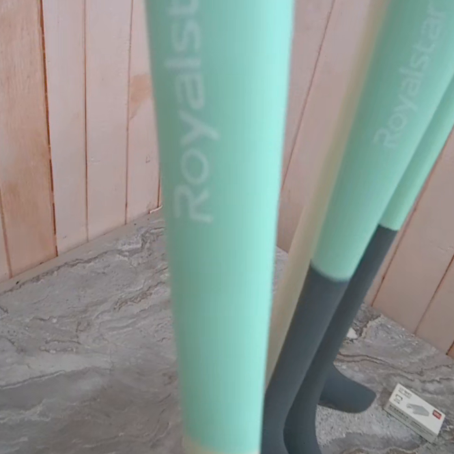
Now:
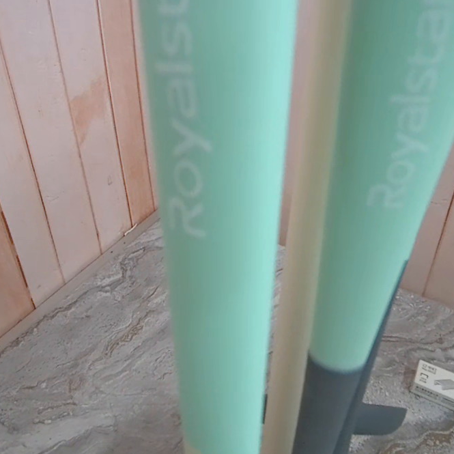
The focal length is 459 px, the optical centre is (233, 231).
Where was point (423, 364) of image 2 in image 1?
[400, 388]
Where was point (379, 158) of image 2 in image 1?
[384, 113]
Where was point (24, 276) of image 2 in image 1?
[55, 223]
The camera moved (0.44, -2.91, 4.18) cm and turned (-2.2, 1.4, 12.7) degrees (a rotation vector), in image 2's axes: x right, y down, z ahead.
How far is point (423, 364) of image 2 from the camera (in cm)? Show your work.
In image 1: (400, 388)
Lens distortion: small, but non-square pixels can throw off triangulation
Depth by eye: about 47.2 cm
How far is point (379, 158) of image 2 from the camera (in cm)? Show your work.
In image 1: (384, 113)
Lens distortion: small, but non-square pixels can throw off triangulation
Depth by eye: about 7.5 cm
